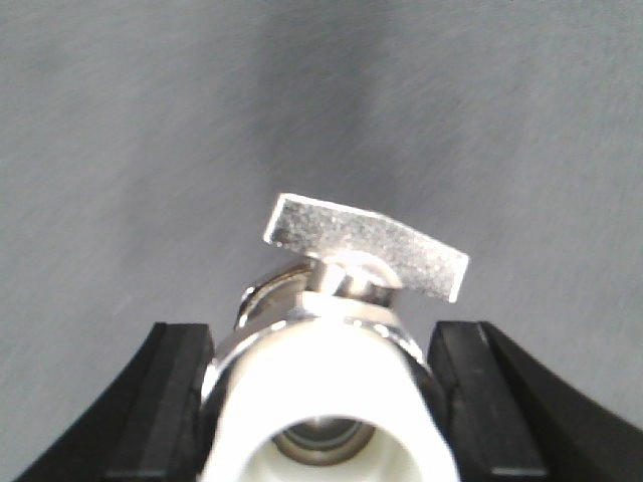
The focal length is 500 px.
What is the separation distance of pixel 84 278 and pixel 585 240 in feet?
0.781

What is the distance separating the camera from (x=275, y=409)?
8.5 cm

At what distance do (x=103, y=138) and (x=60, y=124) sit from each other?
0.020 m

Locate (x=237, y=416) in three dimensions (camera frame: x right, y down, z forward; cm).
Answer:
(-1.4, 3.4, 8.7)

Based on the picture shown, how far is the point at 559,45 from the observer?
24.0cm

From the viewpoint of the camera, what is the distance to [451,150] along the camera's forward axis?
0.239 meters

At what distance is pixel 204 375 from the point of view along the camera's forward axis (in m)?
0.100

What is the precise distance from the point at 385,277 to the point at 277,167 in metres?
0.131

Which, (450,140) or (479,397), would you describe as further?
(450,140)

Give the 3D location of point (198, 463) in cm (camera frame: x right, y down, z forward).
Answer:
(-2.2, 4.3, 9.0)

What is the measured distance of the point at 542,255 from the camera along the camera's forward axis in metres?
0.243

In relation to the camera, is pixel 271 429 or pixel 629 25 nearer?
pixel 271 429

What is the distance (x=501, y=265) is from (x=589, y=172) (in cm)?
6.2

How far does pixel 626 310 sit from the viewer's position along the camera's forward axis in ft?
0.806

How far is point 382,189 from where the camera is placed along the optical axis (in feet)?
0.781

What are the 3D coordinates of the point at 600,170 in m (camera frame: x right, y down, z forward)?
(0.136, -0.026, 0.243)

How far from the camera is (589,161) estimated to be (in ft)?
0.796

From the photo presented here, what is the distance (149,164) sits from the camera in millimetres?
231

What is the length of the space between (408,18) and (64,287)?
20.3 cm

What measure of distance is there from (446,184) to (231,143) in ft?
0.342

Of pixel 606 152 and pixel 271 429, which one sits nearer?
pixel 271 429
